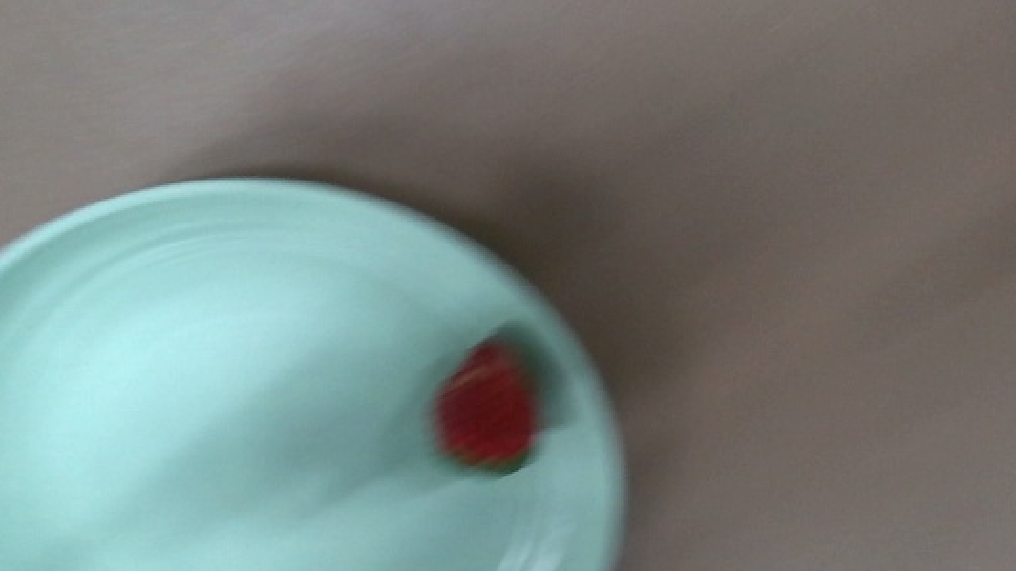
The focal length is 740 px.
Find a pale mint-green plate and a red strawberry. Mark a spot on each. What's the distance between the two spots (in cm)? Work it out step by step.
Pale mint-green plate: at (159, 417), depth: about 21.4 cm
Red strawberry: at (486, 401), depth: about 19.9 cm
Gap across the image: about 9.4 cm
Depth gap = 21.4 - 19.9 = 1.5 cm
Straight-line distance = sqrt(gap across the image^2 + depth gap^2) = sqrt(9.4^2 + 1.5^2) = 9.5 cm
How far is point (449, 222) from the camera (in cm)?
20.5
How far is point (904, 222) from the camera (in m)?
0.216
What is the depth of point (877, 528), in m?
0.256
